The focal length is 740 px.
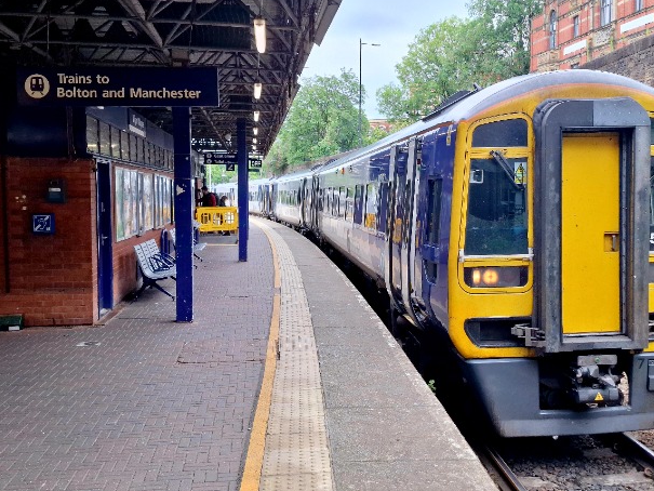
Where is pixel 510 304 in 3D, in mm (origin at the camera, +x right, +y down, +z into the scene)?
(1303, 418, 5174)

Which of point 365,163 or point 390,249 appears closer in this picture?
point 390,249

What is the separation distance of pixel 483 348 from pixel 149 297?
7640 millimetres

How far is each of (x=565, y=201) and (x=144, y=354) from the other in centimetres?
469

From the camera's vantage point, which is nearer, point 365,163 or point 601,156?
point 601,156

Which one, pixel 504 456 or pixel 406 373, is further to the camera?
pixel 406 373

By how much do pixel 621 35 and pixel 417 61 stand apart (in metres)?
18.9

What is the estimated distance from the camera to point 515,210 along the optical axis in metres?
5.22

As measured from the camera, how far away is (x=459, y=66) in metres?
45.1

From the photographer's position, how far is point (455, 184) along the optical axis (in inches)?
208

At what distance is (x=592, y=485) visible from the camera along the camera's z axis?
5009 millimetres

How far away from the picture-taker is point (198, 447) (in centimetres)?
503

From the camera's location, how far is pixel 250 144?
27.3 m

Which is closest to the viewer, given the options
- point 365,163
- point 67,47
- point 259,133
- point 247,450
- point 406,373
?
point 247,450

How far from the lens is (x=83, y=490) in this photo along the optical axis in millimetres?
4356

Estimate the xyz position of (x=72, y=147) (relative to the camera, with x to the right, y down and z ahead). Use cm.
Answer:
(-295, -115, 898)

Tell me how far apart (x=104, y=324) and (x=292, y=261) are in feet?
29.2

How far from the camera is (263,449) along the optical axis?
4.91m

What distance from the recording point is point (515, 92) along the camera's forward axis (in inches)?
207

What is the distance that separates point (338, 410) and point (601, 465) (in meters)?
2.02

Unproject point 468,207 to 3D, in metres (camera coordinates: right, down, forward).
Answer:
(1.02, -0.27, 5.25)

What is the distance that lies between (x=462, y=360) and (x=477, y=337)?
0.24 m

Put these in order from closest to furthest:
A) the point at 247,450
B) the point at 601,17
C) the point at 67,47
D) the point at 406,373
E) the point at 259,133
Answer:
the point at 247,450, the point at 406,373, the point at 67,47, the point at 259,133, the point at 601,17
